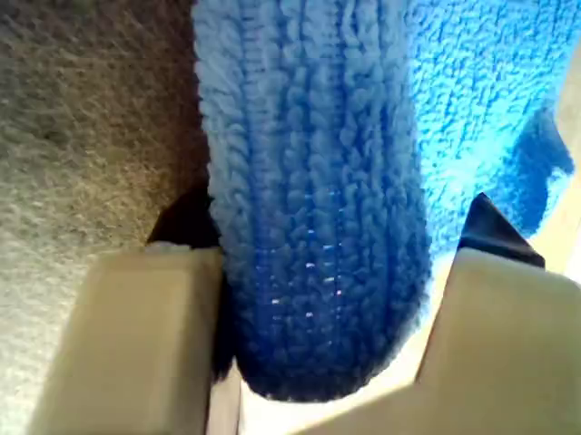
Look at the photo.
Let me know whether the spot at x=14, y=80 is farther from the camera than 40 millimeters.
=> Yes.
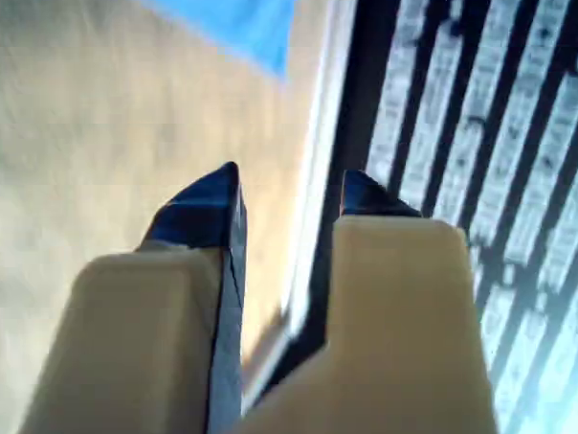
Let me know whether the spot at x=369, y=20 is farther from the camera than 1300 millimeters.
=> No.
